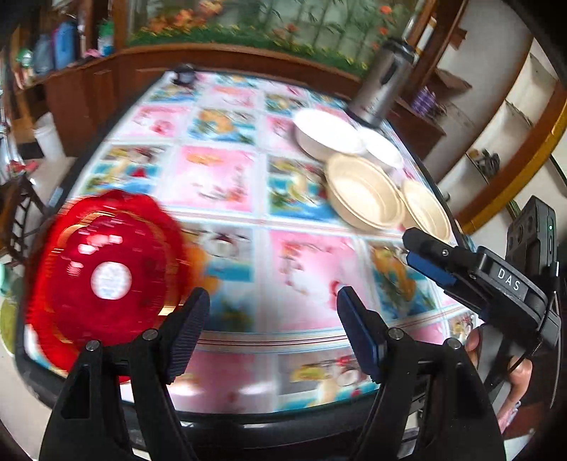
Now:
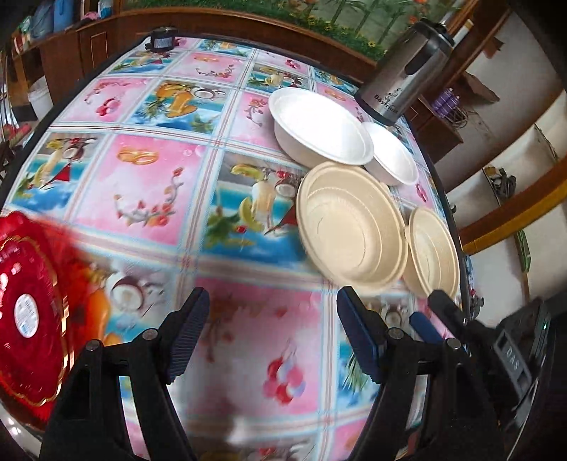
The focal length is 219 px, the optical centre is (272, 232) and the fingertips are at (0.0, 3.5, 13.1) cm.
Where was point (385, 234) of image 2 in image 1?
[386, 199]
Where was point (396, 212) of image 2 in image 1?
[391, 184]
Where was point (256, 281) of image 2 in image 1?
[310, 231]
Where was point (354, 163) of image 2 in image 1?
[356, 153]
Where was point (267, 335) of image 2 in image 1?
[324, 265]
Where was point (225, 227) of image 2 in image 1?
[282, 200]
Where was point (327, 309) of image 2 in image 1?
[359, 248]
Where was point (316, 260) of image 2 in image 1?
[348, 214]
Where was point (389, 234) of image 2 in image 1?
[388, 199]
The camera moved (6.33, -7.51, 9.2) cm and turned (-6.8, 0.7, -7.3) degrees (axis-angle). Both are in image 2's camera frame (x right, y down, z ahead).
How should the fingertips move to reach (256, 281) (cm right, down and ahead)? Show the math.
Match in image 1: (310, 231)
Lens distortion: small
Without the rotation = (310, 231) rotated by (6.8, -0.7, 7.3) degrees = (309, 210)
Parallax in y = 210 - 281 = -71 px
Pixels from centre = 210 - 232 = -22 px
Depth = (focal length * move down - pixels from centre * move ahead) / parallax = (219 * (-7.51) - (-22) * 9.2) / (-71) = (-1644.69 - (-202.4)) / (-71) = -1442.29 / (-71) = 20.3 cm
Right of the camera = (x - centre x) * depth / focal length = (256 - 272) * 20.3 / 219 = -1.5 cm
Down from the camera = (y - centre y) * depth / focal length = (281 - 232) * 20.3 / 219 = 4.5 cm
Offset = (right, down, depth) - fingertips = (-1.5, 4.5, 20.3) - (0.0, 3.5, 13.1) = (-1.5, 1.0, 7.2) cm
Would the fingertips close on that exact spot? no
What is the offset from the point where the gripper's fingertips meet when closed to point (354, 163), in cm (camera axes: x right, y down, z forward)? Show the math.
Match in image 1: (356, 153)
Lens distortion: too large to triangulate
Depth ≈ 22.5 cm
Right of the camera ≈ 9.3 cm
Down from the camera ≈ -7.8 cm
Offset = (right, down, depth) - fingertips = (9.3, -7.8, 22.5) - (0.0, 3.5, 13.1) = (9.3, -11.3, 9.4) cm
Would the fingertips close on that exact spot? no
